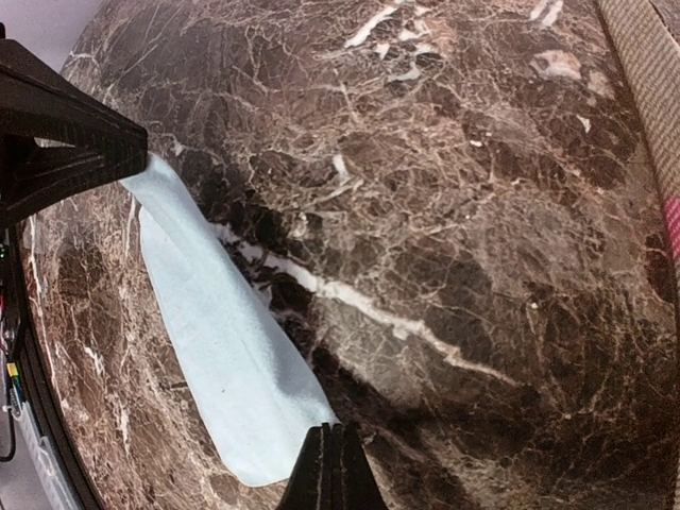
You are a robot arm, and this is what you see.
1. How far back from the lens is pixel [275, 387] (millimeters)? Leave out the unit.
110
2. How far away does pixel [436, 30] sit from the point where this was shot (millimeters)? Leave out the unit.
111
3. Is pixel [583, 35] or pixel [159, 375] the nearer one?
pixel [583, 35]
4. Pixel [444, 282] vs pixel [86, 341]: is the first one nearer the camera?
yes
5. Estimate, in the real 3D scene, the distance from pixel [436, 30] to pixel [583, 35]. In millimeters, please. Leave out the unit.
53
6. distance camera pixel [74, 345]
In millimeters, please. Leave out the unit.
200
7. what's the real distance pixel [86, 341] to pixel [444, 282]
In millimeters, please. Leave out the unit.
213
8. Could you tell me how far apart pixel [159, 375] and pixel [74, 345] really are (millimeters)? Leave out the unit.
104
